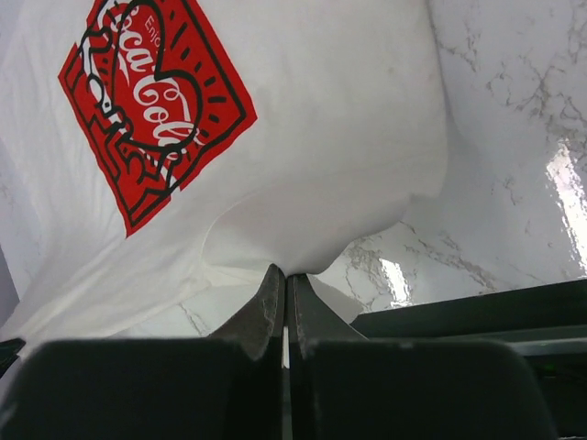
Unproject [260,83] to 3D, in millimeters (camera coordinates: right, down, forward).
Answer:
(-29, -124, 322)

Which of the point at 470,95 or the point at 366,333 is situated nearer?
the point at 470,95

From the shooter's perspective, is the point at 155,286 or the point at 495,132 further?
the point at 155,286

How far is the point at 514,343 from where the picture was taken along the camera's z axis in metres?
0.248

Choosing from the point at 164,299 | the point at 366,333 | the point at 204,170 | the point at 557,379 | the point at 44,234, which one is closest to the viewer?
the point at 557,379

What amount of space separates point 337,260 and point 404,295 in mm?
63

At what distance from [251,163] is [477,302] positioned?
224 mm

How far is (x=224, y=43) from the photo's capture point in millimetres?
333

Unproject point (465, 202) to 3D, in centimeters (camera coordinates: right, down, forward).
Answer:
(12.3, -1.3, 25.2)

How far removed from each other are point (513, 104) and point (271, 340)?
232mm

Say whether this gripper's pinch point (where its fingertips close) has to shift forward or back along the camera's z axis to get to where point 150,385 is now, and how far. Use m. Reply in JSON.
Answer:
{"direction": "back", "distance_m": 0.118}

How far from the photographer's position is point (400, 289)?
291 millimetres

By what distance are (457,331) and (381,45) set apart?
22.2 cm

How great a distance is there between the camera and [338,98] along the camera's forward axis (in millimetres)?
285

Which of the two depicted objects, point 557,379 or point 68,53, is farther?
point 68,53

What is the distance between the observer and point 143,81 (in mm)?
402

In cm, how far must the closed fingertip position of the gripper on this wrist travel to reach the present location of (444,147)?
16.7

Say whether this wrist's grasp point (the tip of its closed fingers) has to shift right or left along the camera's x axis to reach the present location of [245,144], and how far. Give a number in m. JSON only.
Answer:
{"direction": "left", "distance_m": 0.042}

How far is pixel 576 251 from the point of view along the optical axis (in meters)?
0.223

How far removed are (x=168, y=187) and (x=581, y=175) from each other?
14.81 inches

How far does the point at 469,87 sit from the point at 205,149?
0.246m

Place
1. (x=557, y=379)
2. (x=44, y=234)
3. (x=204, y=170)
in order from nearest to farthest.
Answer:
(x=557, y=379)
(x=204, y=170)
(x=44, y=234)

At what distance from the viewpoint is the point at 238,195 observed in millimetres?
362

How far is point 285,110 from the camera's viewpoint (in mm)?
313

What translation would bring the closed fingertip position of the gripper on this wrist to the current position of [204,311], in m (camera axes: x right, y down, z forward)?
(-0.103, 0.087, 0.279)

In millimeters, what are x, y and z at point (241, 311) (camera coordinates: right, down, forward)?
(-13, 24, 94)

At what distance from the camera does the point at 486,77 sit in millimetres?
230
